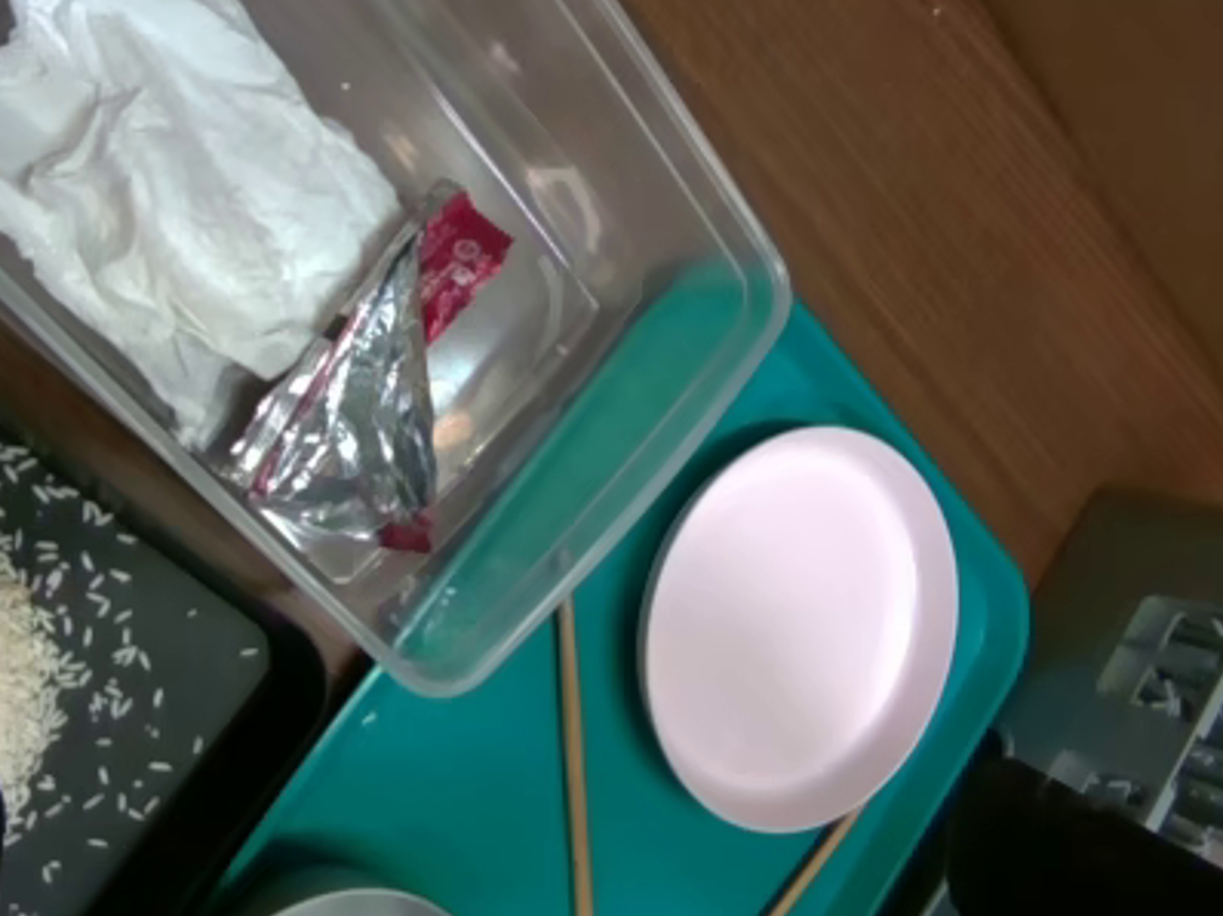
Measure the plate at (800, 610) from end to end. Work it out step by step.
Physical span ~ 18.8 cm
Endpoints: (734, 823), (863, 435)
Apparent span = sqrt((863 - 734)**2 + (823 - 435)**2) = 409 px
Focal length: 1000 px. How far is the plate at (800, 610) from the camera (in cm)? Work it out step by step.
Distance from the camera = focal length * physical span / apparent span = 1000 * 18.8 / 409 = 46.0 cm
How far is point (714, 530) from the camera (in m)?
0.446
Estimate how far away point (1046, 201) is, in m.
0.539
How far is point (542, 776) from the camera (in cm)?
41.9
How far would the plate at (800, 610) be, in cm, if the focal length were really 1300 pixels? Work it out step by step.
Distance from the camera = focal length * physical span / apparent span = 1300 * 18.8 / 409 = 59.8 cm
